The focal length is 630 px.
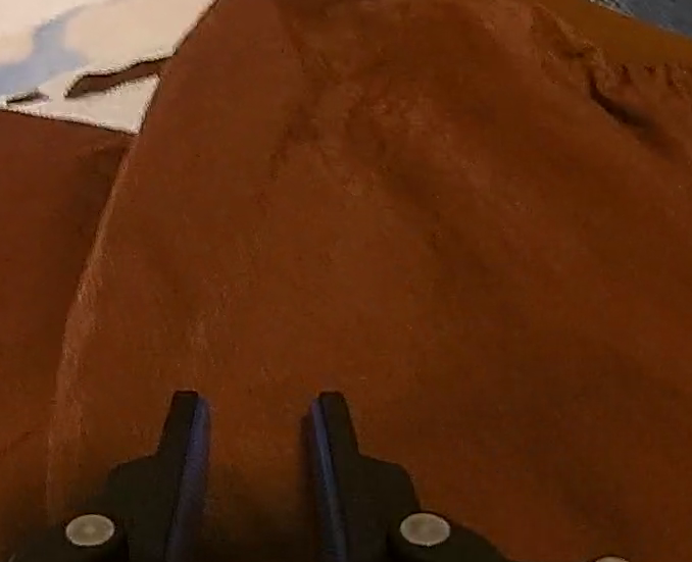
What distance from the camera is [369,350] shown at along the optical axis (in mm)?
138

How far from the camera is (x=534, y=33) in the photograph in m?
0.197

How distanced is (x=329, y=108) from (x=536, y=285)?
0.072 meters

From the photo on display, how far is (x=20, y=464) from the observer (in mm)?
128

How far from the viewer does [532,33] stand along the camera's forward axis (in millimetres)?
196

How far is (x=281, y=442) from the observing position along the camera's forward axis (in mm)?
125

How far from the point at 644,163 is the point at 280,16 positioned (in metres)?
0.119

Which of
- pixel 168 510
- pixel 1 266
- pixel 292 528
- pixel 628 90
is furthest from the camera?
pixel 628 90

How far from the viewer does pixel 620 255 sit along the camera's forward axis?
0.514 ft

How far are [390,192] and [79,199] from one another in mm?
87

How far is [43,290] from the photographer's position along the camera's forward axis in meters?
0.153

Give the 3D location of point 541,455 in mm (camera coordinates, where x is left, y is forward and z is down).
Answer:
(-43, 130, 38)

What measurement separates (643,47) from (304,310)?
0.574 ft

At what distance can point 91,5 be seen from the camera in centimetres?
24.8

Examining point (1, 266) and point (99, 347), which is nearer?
point (99, 347)

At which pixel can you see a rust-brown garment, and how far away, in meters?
(482,209), 0.158 meters

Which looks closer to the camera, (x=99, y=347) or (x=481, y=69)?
(x=99, y=347)

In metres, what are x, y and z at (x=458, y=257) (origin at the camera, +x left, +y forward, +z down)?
(-0.027, 0.151, -0.005)
